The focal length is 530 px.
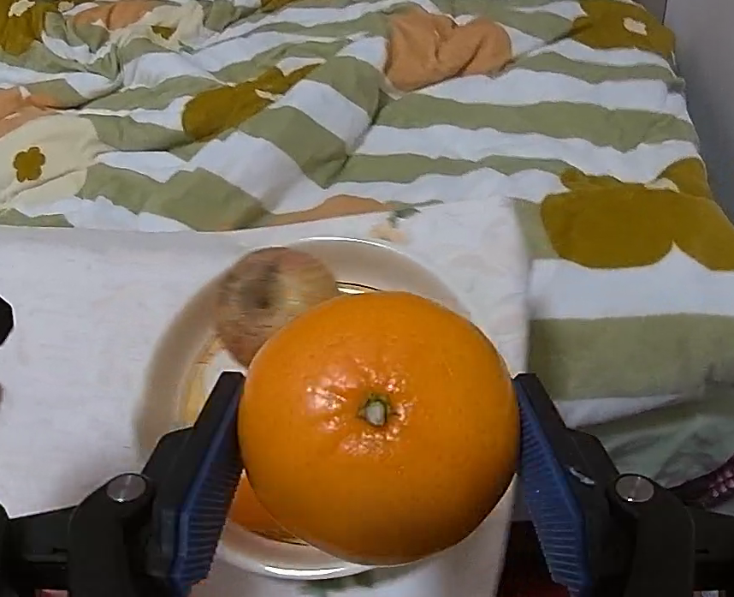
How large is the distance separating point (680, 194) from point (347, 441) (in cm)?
50.3

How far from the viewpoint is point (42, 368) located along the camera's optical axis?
0.331 m

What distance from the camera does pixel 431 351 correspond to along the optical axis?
0.098 metres

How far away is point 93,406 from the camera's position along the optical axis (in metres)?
0.312

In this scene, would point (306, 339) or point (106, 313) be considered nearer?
point (306, 339)

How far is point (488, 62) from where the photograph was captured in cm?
75.9

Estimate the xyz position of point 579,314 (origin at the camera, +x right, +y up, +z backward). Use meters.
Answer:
(0.190, -0.017, -0.445)

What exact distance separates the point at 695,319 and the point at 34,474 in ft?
1.741

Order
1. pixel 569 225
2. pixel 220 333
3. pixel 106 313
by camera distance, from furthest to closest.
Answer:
pixel 569 225 > pixel 106 313 > pixel 220 333

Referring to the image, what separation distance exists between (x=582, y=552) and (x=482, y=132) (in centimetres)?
68.9

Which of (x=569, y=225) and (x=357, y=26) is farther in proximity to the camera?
(x=357, y=26)

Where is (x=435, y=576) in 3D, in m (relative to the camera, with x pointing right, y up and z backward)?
(0.033, -0.139, -0.234)

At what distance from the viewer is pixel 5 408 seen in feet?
1.030

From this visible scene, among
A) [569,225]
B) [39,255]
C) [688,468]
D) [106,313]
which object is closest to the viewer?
[106,313]

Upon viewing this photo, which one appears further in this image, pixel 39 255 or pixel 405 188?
pixel 405 188

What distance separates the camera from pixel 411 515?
0.089 m

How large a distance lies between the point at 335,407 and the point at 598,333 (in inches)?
15.86

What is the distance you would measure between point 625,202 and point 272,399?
0.478 m

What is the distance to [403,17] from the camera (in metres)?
0.805

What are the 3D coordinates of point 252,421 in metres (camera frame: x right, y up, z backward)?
(-0.022, -0.024, -0.097)

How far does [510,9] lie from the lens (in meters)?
0.822

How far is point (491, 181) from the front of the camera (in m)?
0.566

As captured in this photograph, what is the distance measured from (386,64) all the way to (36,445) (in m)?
0.689
